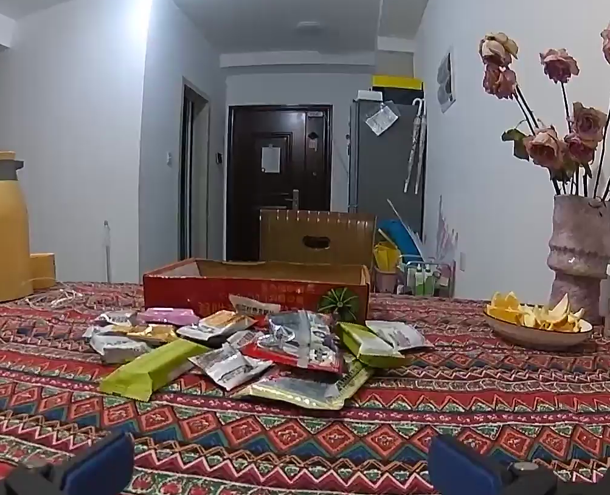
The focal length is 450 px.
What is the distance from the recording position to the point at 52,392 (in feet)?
1.180

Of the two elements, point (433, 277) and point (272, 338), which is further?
point (433, 277)

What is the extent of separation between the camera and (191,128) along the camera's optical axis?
13.911 ft

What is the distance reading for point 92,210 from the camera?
3035 millimetres

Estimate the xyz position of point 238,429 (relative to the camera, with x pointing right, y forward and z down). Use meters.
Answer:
(-0.051, 0.323, 0.138)

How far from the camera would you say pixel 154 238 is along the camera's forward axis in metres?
3.357

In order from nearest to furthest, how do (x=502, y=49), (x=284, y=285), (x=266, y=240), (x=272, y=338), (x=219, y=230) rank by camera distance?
(x=272, y=338) < (x=284, y=285) < (x=502, y=49) < (x=266, y=240) < (x=219, y=230)

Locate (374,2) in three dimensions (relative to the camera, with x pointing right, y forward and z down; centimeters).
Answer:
(59.3, 340.6, -211.1)

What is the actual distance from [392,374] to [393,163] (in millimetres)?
3004

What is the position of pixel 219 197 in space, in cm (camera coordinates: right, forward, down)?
(-95.7, 508.6, -58.9)

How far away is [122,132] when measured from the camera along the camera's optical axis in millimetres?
2976

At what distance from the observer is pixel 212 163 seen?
478.5cm

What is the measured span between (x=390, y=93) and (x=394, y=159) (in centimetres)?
54.7

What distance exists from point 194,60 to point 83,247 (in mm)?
2084

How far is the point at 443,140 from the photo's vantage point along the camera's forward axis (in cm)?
264.1

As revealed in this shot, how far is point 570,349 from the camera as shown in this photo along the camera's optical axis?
1.826ft

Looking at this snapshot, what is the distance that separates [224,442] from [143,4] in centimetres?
347.3

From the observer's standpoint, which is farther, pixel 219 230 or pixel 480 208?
pixel 219 230

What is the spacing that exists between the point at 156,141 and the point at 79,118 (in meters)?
0.630

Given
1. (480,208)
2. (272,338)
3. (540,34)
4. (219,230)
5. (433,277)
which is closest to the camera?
(272,338)

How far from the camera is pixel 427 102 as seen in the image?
3.119 meters

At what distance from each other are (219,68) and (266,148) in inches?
43.28

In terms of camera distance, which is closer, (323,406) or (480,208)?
(323,406)
